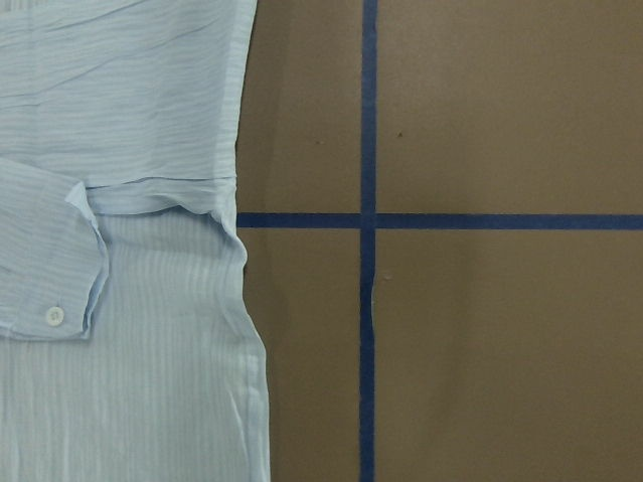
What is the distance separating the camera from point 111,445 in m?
0.298

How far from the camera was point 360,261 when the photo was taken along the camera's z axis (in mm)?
300

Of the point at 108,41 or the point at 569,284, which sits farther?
the point at 108,41

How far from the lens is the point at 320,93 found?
12.12 inches

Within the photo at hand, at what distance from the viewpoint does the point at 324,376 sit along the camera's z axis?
0.973ft

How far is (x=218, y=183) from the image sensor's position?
0.953ft

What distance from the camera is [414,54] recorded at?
1.005 ft

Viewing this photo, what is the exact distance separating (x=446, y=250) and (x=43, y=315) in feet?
0.870

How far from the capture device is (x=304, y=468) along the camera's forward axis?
0.964ft

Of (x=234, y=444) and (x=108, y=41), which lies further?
(x=108, y=41)

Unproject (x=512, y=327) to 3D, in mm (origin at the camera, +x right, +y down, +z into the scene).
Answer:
(121, 55, 293)

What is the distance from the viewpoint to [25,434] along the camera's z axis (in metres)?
0.301

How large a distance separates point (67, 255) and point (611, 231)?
13.81 inches

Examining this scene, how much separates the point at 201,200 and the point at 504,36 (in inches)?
8.82

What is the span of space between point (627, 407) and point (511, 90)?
0.213 m

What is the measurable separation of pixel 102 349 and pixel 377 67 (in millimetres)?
258

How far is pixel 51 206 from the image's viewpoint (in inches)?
12.11

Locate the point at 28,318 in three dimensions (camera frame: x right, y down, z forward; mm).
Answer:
(-192, 51, 305)

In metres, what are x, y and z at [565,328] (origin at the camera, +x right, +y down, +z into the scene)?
(0.153, 0.055, 0.292)

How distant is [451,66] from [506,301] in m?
0.156
